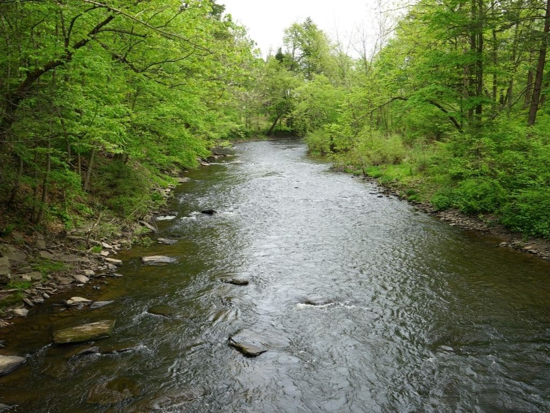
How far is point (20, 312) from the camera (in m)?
7.430
